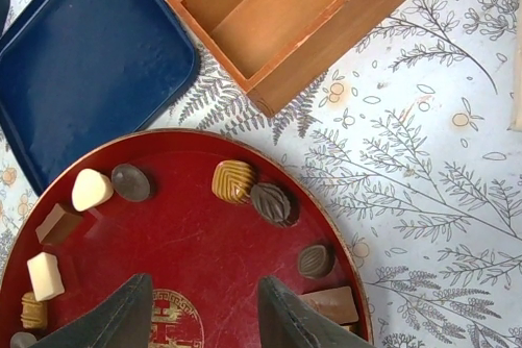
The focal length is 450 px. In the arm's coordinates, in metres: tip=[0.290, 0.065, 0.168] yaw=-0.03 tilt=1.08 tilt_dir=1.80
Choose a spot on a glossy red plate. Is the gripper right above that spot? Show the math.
Glossy red plate: at (194, 240)
Where the gripper would land: (311, 290)
Gap right in the picture ~ -0.084 m
Gap up in the picture ~ 0.036 m
Picture right, in the arm's axes = (cos(yaw), sin(yaw)) = (cos(-0.03), sin(-0.03)) = (1.000, -0.030)
Picture up, in the arm's axes = (-sin(yaw), cos(yaw)) = (0.030, 1.000)
Move = gap right * picture right + gap up * picture up = -0.084 * (1.000, -0.030) + 0.036 * (0.030, 1.000) = (-0.083, 0.039) m
Target = tip + move = (0.290, 0.065) + (-0.083, 0.039) = (0.207, 0.104) m
Distance to move = sqrt((-0.083)**2 + 0.039**2) = 0.092 m
Lined up (within 0.02 m)? 0.092 >= 0.02, so no
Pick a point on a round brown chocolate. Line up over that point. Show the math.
Round brown chocolate: at (271, 203)
Where the gripper would land: (311, 290)
Gap right in the picture ~ -0.020 m
Gap up in the picture ~ 0.055 m
Picture right, in the arm's axes = (cos(yaw), sin(yaw)) = (cos(-0.03), sin(-0.03)) = (1.000, -0.030)
Picture up, in the arm's axes = (-sin(yaw), cos(yaw)) = (0.030, 1.000)
Move = gap right * picture right + gap up * picture up = -0.020 * (1.000, -0.030) + 0.055 * (0.030, 1.000) = (-0.018, 0.056) m
Target = tip + move = (0.290, 0.065) + (-0.018, 0.056) = (0.272, 0.121) m
Distance to move = sqrt((-0.018)**2 + 0.056**2) = 0.059 m
Lined up before moving (within 0.02 m)? 0.059 >= 0.02, so no
